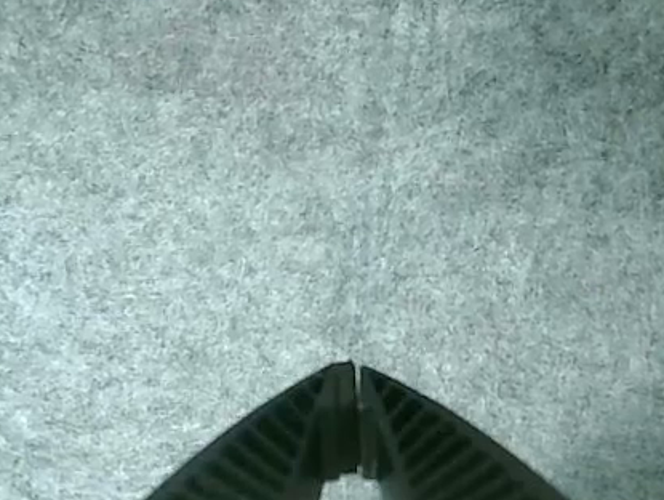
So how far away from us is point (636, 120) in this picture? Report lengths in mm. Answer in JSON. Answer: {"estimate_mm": 198}
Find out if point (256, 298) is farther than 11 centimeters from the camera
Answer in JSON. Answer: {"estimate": true}
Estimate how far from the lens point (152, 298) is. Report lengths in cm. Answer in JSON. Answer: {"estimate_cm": 23.3}
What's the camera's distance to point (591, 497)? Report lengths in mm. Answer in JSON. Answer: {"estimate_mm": 225}
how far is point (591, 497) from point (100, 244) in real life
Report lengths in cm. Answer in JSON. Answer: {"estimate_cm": 17.4}
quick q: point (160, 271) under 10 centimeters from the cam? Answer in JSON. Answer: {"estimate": false}
